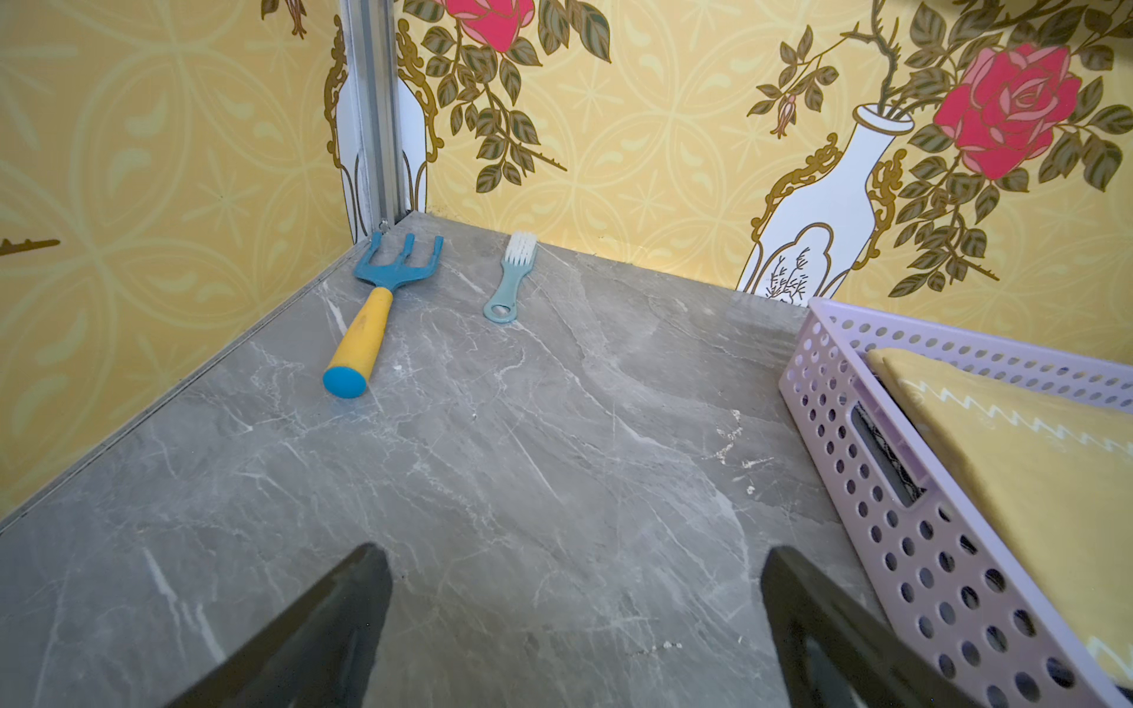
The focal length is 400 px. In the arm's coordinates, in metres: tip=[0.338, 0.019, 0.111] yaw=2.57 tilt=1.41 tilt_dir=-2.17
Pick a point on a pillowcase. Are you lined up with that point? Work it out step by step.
Pillowcase: at (1030, 466)
Where the gripper would land if it went straight down: below the image
Gap right in the image ≈ 0.292 m
Gap up in the image ≈ 0.104 m
Image right, in the arm's axes = (cos(yaw), sin(yaw)) = (cos(2.57), sin(2.57)) = (-0.841, 0.541)
Image up, in the arm's axes = (-sin(yaw), cos(yaw)) = (-0.541, -0.841)
Move = gap right × image right + gap up × image up = 0.292 × (-0.841, 0.541) + 0.104 × (-0.541, -0.841) = (-0.302, 0.071) m
Goal = tip + move = (0.338, 0.019) + (-0.302, 0.071) = (0.036, 0.090) m
Distance to move = √((-0.302)² + 0.071²) = 0.310 m
Lined up (within 0.02 m)? 0.310 ≥ 0.02, so no
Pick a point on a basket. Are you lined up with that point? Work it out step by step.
Basket: at (919, 552)
Where the gripper would land if it went straight down: below the image
Gap right in the image ≈ 0.191 m
Gap up in the image ≈ 0.055 m
Image right, in the arm's axes = (cos(yaw), sin(yaw)) = (cos(2.57), sin(2.57)) = (-0.841, 0.541)
Image up, in the arm's axes = (-sin(yaw), cos(yaw)) = (-0.541, -0.841)
Move = gap right × image right + gap up × image up = 0.191 × (-0.841, 0.541) + 0.055 × (-0.541, -0.841) = (-0.190, 0.057) m
Goal = tip + move = (0.338, 0.019) + (-0.190, 0.057) = (0.148, 0.076) m
Distance to move = √((-0.190)² + 0.057²) = 0.198 m
Lined up (within 0.02 m)? 0.198 ≥ 0.02, so no
